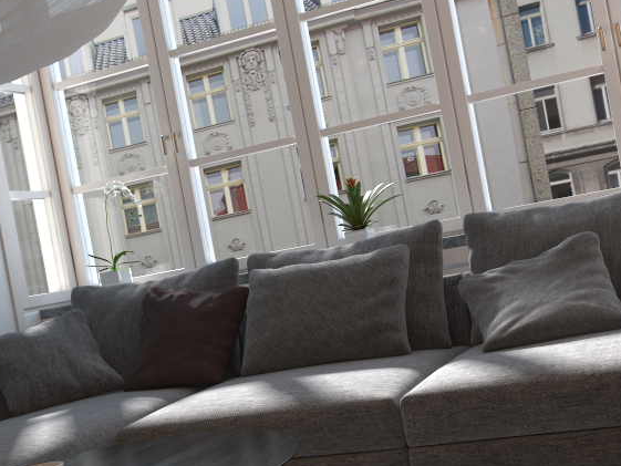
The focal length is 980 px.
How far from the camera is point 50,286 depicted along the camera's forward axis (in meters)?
40.1

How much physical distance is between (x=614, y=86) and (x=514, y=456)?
1894 mm

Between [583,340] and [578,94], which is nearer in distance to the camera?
[583,340]

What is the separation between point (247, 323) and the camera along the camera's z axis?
369 centimetres

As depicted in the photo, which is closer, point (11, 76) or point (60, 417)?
point (11, 76)

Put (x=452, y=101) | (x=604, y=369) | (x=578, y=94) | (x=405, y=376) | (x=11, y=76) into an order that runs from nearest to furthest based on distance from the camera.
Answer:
(x=604, y=369) → (x=11, y=76) → (x=405, y=376) → (x=452, y=101) → (x=578, y=94)

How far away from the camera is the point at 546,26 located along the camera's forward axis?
57.6 metres

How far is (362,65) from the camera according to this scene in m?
61.7

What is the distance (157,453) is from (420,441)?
2.84 feet

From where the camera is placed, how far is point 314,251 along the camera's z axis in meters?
3.87

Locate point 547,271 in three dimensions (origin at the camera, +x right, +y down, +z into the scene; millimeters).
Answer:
(785, 129, 3219)

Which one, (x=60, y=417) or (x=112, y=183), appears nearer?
(x=60, y=417)

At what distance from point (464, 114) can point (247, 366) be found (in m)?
1.44

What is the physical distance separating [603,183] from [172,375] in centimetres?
5583

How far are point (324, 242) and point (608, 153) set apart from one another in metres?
54.9

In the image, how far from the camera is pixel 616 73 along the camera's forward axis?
3911 millimetres

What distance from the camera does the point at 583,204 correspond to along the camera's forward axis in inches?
135

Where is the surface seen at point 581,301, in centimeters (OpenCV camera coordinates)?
(85, 22, 304)

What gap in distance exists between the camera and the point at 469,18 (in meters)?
58.6

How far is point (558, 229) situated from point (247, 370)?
1.23 meters

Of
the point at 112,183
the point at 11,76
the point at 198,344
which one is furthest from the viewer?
the point at 112,183

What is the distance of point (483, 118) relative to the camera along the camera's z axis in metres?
58.8

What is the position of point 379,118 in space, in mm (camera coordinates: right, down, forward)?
(303, -502, 4319)
